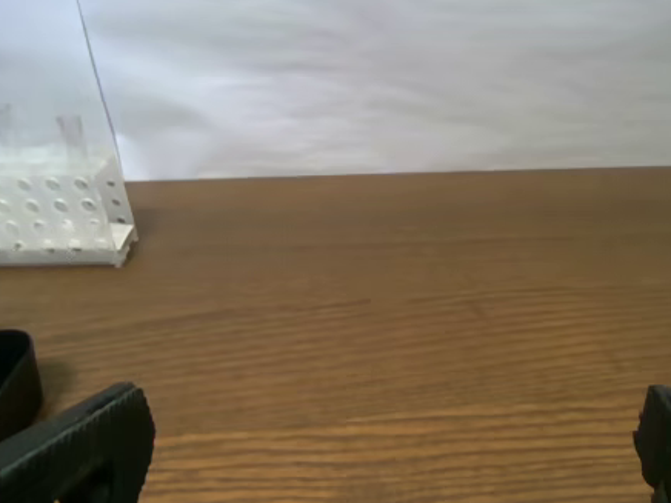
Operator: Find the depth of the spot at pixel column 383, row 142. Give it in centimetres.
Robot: 61.8 centimetres
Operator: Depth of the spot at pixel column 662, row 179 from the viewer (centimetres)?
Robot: 61.7 centimetres
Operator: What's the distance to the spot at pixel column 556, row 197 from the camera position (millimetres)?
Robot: 573 millimetres
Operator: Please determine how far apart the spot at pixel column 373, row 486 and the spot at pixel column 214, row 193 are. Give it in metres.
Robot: 0.412 metres
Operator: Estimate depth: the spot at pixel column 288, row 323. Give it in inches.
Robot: 15.5 inches
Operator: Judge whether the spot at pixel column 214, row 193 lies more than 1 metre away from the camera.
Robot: No
